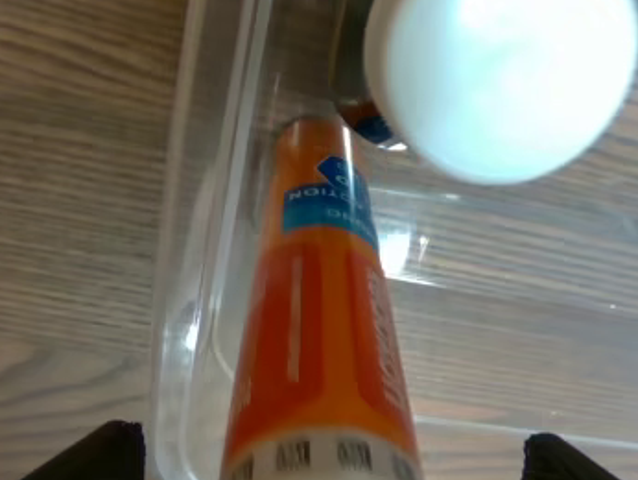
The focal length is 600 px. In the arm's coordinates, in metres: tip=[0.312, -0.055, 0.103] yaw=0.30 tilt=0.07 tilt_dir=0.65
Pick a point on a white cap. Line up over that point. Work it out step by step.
White cap: pixel (502, 30)
Going straight down, the gripper lands at: (305, 205)
Error right in the image ≈ 0.018 m
Error up in the image ≈ 0.065 m
Image right, in the arm's axes = (cos(yaw), sin(yaw)) = (cos(0.30), sin(0.30)) = (0.955, 0.296)
Image up, in the arm's axes = (-sin(yaw), cos(yaw)) = (-0.296, 0.955)
Move = error right × image right + error up × image up = 0.018 × (0.955, 0.296) + 0.065 × (-0.296, 0.955) = (-0.002, 0.067) m
New position = tip + move = (0.312, -0.055) + (-0.002, 0.067) = (0.310, 0.012) m
Distance to move = √((-0.002)² + 0.067²) = 0.067 m
Lined up before moving (within 0.02 m)? 0.067 ≥ 0.02, so no
